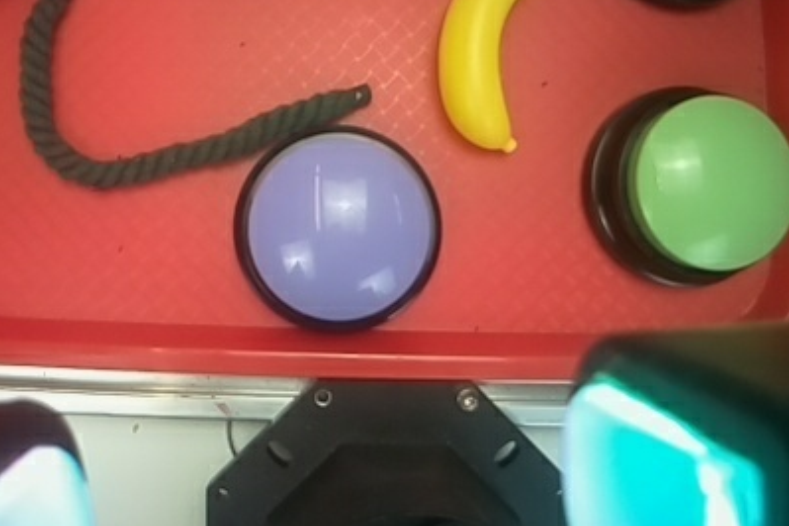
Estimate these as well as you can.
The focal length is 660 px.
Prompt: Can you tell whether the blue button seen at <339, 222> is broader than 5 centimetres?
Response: yes

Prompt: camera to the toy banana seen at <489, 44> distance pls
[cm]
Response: 26.8 centimetres

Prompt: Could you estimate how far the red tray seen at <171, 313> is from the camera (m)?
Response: 0.282 metres

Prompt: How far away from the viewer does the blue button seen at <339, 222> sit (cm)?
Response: 25.3 centimetres

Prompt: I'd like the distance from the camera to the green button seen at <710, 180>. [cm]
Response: 25.3 centimetres

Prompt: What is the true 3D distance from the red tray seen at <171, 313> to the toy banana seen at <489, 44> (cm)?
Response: 17.6 centimetres

